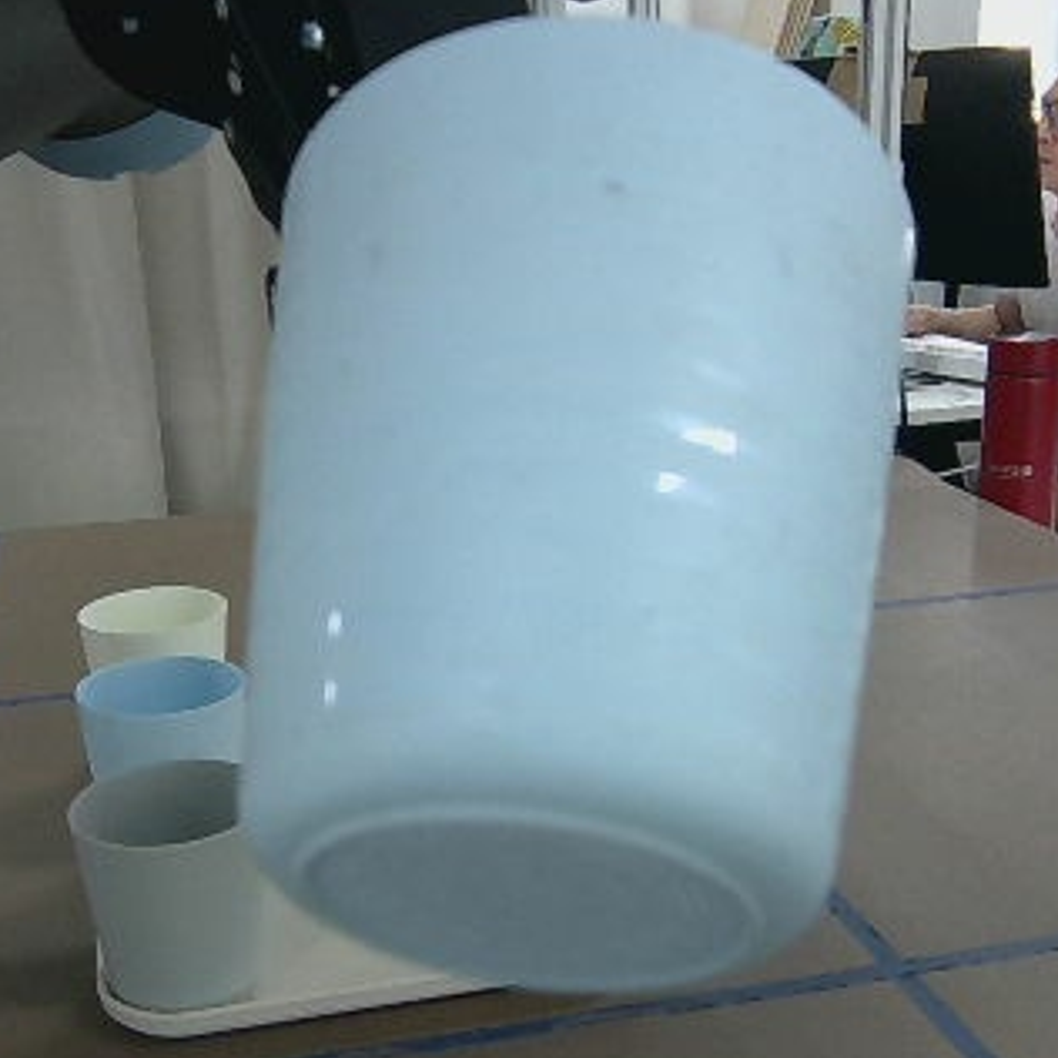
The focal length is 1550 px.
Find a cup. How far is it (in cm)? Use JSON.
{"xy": [584, 363], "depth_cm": 17.5}
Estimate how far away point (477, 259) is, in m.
0.181
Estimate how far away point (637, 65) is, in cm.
18.7
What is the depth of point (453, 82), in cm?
19.2
